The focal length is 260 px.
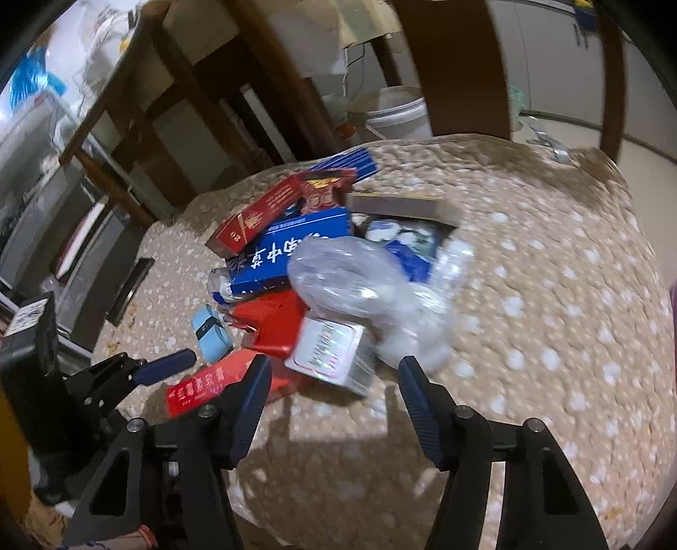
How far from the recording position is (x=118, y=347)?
304mm

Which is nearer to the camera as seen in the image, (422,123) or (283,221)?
(283,221)

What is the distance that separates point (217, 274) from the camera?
0.220 m

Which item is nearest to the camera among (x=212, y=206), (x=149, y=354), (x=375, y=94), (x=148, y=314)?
(x=149, y=354)

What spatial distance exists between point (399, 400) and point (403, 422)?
0.014 meters

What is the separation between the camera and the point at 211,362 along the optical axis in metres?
0.194

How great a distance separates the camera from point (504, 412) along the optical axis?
0.114 meters

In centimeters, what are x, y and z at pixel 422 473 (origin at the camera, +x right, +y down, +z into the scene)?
(4.9, 10.1, 11.3)

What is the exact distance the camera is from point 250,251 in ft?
0.657

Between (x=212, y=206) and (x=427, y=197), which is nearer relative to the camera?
(x=427, y=197)

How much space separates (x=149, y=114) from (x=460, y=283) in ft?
1.432

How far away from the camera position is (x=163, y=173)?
33.6 cm

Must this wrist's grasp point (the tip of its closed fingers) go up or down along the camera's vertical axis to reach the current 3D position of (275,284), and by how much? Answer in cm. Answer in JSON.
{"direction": "up", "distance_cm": 4.2}

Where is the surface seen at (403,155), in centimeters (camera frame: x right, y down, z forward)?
(7.5, -14.7, 24.7)

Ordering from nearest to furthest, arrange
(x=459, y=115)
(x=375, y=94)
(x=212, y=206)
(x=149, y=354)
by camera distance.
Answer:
(x=459, y=115), (x=149, y=354), (x=212, y=206), (x=375, y=94)

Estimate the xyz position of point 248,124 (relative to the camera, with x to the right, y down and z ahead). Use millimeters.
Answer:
(-110, -214, 269)

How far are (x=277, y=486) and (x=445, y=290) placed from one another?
0.578ft

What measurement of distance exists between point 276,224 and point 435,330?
0.141m

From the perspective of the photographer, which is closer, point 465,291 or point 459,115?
point 465,291

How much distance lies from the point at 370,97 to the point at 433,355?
97.8 cm

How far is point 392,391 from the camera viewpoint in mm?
149

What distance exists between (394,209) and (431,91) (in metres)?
0.146

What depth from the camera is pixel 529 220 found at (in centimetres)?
17.3

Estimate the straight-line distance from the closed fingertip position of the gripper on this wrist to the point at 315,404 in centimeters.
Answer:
5.1

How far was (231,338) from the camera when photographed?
0.216 m

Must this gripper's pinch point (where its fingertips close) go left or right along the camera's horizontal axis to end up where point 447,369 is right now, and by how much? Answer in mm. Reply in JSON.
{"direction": "right", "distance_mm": 68}

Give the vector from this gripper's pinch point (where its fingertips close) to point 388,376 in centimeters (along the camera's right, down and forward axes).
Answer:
(3.3, 1.7, 2.6)
